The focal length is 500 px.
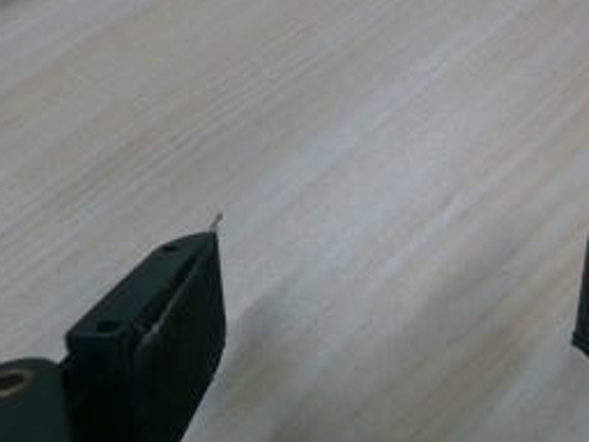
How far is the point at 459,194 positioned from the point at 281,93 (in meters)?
0.06

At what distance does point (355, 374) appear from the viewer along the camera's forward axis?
0.371 feet

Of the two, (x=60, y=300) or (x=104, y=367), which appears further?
(x=60, y=300)

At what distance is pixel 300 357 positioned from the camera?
11.6 centimetres

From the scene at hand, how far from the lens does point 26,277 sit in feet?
0.43

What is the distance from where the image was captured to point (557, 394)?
0.348 feet

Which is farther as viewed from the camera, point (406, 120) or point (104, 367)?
point (406, 120)

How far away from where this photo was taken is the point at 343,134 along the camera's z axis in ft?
0.45

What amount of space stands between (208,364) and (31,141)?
92 millimetres

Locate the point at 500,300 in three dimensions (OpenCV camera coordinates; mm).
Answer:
(50, 19, 116)

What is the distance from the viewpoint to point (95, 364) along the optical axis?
6.5 centimetres

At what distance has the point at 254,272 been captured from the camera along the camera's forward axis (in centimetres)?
12.5

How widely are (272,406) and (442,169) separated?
0.241ft

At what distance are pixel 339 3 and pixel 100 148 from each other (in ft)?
0.27

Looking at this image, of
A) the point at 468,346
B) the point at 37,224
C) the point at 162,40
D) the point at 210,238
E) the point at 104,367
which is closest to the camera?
the point at 104,367

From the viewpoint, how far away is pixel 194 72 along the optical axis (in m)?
0.15

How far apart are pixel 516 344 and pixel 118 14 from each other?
0.15m

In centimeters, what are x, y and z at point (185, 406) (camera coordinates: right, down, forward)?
(-1.6, 2.8, 7.9)

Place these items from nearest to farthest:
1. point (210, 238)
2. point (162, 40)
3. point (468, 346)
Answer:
point (210, 238)
point (468, 346)
point (162, 40)

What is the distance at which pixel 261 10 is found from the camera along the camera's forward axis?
15.7 centimetres

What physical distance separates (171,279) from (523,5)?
0.14 m

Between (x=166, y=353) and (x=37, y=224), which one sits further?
(x=37, y=224)

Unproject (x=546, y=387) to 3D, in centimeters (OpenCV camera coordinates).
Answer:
(5.7, 3.8, 10.7)
